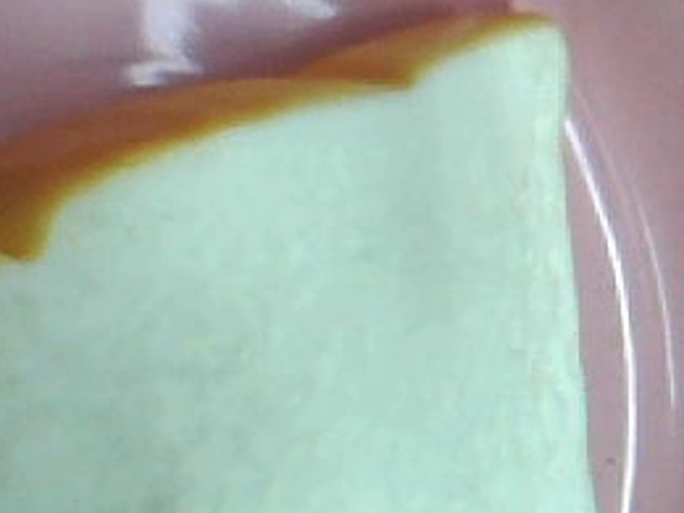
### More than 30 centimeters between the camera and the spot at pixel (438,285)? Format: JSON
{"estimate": false}

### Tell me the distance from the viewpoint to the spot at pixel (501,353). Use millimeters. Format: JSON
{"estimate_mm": 172}

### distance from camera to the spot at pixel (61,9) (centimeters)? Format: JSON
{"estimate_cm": 16.8}

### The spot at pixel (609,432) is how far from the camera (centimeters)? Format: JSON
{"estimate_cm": 22.0}

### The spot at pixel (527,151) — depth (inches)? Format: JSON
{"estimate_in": 6.9}

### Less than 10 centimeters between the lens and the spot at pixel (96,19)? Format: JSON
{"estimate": false}

